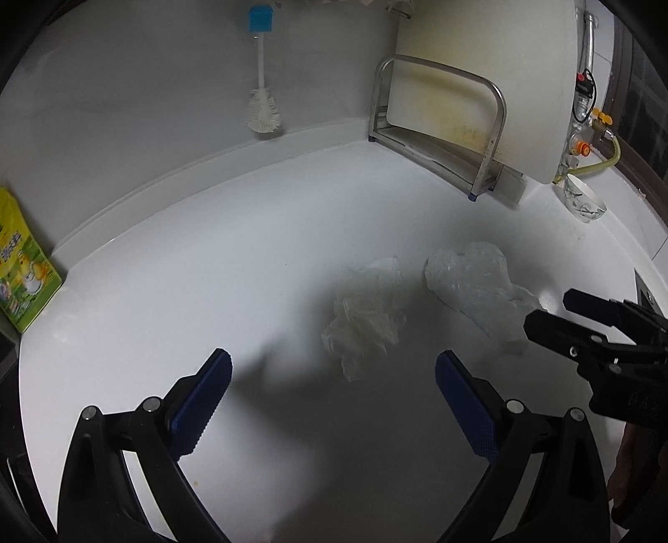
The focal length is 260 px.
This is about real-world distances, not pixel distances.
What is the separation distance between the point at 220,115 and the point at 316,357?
29.3cm

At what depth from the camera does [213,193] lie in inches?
11.37

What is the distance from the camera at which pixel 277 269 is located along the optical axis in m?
0.22

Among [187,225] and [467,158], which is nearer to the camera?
[187,225]

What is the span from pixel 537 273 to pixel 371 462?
265 mm

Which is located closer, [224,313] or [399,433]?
[399,433]

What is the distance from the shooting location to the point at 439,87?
254mm

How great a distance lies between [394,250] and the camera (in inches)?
9.26

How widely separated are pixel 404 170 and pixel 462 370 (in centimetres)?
32.1

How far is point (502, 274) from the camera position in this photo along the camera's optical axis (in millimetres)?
173

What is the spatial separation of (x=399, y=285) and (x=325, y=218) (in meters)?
0.11

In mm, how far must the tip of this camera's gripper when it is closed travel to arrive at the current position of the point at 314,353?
47

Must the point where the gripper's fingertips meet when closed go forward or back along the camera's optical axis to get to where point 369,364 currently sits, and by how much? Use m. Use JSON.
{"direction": "forward", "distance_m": 0.035}

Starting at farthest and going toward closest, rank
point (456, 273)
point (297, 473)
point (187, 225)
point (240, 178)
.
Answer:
1. point (240, 178)
2. point (187, 225)
3. point (456, 273)
4. point (297, 473)

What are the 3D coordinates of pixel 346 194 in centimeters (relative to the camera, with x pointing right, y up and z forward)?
(1.5, 10.2, 29.0)

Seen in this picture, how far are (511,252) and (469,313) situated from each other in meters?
0.13

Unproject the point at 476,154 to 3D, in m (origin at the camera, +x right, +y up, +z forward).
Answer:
(0.221, 0.194, 0.317)

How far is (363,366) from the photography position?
16.1 centimetres

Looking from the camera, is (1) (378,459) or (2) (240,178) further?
(2) (240,178)

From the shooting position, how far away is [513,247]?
25.1 centimetres

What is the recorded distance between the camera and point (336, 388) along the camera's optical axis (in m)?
0.16

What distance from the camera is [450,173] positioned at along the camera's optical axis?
312 mm

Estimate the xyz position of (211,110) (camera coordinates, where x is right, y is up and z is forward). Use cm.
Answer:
(-14.7, 20.3, 23.0)

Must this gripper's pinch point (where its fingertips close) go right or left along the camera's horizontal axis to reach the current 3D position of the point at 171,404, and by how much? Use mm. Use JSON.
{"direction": "left", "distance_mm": 54}

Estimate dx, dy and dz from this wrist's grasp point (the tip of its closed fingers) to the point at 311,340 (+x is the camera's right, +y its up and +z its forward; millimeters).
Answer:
(-16, -8, 48)

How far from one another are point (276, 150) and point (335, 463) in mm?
363

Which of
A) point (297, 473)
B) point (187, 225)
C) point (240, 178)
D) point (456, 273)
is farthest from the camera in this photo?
point (240, 178)
